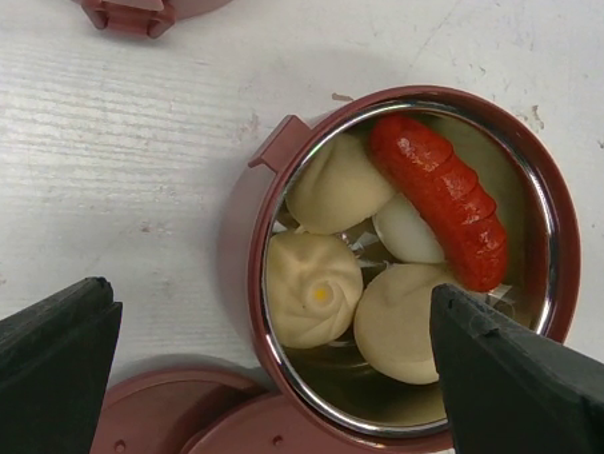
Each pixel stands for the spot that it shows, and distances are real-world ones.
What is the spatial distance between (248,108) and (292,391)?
0.15 metres

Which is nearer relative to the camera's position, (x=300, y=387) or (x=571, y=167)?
(x=300, y=387)

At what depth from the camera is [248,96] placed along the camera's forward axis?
29.5 cm

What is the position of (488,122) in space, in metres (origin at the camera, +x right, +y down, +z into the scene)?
(0.075, -0.042, 0.233)

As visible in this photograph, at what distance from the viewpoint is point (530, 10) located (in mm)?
346

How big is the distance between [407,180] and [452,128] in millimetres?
29

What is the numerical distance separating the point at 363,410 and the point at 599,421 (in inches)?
7.47

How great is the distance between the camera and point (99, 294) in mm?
133

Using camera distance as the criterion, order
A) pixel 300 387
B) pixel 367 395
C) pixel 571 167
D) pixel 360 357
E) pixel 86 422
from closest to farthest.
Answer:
pixel 86 422 < pixel 300 387 < pixel 367 395 < pixel 360 357 < pixel 571 167

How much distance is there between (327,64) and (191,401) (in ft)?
0.62

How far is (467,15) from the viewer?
0.33 m

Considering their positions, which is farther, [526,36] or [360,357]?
[526,36]

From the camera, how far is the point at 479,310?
0.12 metres

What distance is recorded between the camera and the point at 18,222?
0.26m

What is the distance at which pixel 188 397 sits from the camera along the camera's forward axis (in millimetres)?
289

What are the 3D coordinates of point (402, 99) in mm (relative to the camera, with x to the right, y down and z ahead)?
(39, -50, 225)

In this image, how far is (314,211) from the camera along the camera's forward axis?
10.22 inches

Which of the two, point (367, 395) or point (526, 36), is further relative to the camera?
point (526, 36)

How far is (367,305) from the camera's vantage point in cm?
28.3

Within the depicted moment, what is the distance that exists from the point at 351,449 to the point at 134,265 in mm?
152

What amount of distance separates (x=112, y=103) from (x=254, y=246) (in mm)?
121

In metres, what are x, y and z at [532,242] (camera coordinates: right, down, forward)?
(0.102, 0.007, 0.257)

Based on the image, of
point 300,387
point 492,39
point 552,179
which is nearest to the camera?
point 300,387
